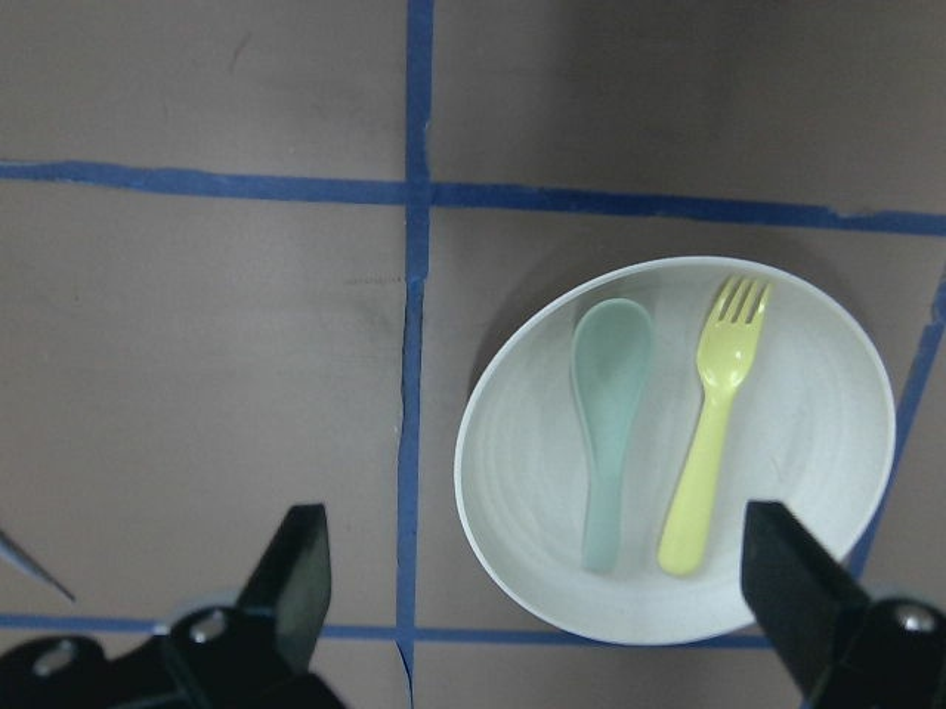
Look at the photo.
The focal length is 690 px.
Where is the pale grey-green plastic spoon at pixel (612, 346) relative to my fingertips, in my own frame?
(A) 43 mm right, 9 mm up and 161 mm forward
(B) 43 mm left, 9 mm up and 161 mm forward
A
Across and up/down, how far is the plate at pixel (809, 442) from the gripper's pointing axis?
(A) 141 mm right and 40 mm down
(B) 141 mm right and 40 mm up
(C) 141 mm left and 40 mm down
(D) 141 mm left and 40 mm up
A
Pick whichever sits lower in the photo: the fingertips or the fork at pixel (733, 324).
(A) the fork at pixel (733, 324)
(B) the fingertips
B
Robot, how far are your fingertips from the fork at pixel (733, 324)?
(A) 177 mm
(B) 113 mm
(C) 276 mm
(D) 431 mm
A
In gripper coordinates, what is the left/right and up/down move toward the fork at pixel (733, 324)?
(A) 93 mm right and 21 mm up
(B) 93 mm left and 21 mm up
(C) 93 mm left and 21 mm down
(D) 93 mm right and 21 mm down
A
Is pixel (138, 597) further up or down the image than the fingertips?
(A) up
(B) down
B
